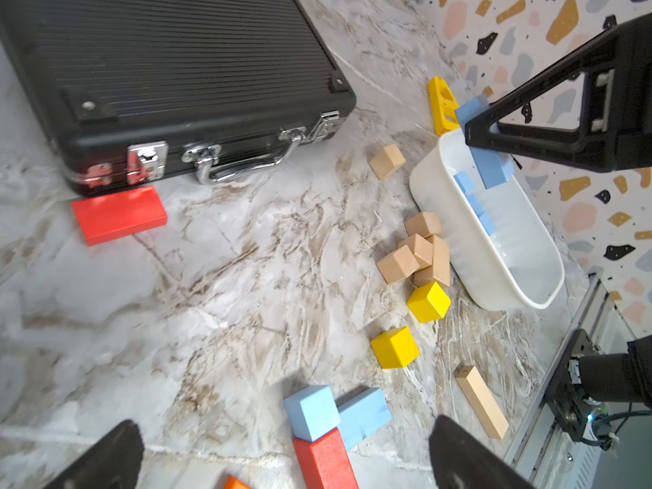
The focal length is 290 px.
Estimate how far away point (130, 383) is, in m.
0.21
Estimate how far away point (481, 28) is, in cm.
64.4
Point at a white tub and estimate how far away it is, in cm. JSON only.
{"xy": [506, 276], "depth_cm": 34.5}
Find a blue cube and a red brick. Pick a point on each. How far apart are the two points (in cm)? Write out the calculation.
Blue cube: pixel (311, 405), depth ~ 22.6 cm
Red brick: pixel (323, 456), depth ~ 21.8 cm
Offset across the image ~ 3.3 cm
Depth offset = 22.6 - 21.8 = 0.8 cm
Straight-line distance = sqrt(offset across the image**2 + depth offset**2) = sqrt(3.3**2 + 0.8**2) = 3.4 cm
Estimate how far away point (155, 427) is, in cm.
20.4
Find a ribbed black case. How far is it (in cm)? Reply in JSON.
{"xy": [179, 72], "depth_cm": 23.3}
